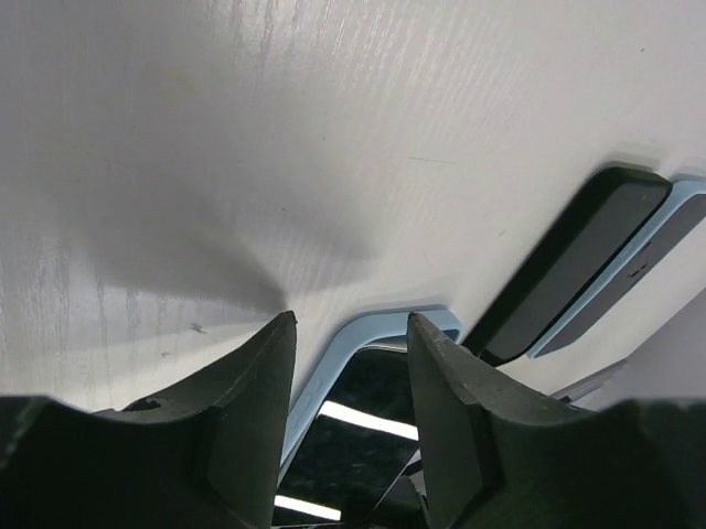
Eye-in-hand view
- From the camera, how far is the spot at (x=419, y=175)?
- About 138mm from the camera.
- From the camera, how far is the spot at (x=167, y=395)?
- About 80mm from the camera.
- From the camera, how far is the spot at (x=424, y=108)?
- About 119mm from the camera.
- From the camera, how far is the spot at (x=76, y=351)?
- About 119mm from the camera.
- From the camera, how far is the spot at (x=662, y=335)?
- About 751mm from the camera.
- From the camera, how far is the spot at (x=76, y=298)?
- About 107mm from the camera.
